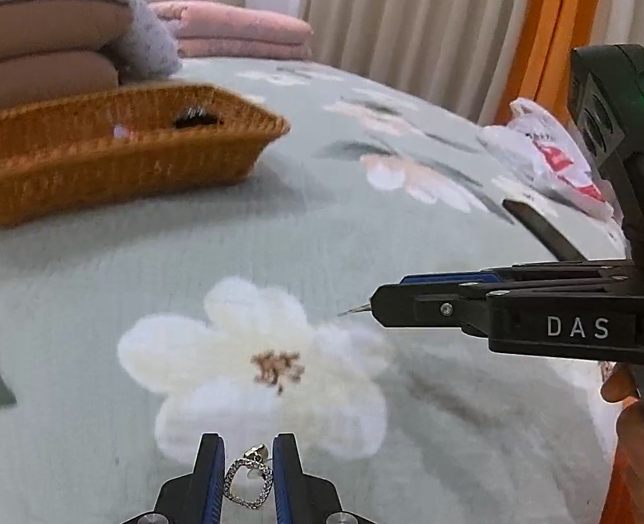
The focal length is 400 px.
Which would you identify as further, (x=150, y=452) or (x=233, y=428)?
(x=233, y=428)

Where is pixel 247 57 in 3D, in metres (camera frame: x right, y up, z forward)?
(-0.251, 0.817, 1.418)

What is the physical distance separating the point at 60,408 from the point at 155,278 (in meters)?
0.10

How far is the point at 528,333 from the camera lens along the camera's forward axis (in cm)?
10.5

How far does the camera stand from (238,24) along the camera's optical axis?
129.6cm

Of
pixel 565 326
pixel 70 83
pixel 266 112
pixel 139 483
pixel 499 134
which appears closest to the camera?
pixel 565 326

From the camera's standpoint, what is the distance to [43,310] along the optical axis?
18.7cm

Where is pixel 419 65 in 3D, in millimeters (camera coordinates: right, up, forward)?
(530, 1020, 1848)

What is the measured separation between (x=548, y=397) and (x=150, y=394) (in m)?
0.25

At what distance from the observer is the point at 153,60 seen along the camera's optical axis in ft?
2.40

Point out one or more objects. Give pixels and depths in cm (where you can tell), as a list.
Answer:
- wicker basket [104,184]: 27.5 cm
- plastic bag [545,158]: 79.1 cm
- small sparkly square earring [248,482]

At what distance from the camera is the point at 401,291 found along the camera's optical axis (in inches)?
6.90

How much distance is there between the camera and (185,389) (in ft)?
0.56

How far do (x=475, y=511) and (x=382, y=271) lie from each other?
7.21 inches

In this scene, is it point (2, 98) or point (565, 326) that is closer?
point (565, 326)

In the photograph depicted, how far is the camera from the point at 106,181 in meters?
0.27

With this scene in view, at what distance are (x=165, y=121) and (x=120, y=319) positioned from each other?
306 mm

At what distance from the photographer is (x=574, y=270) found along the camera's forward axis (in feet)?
0.52
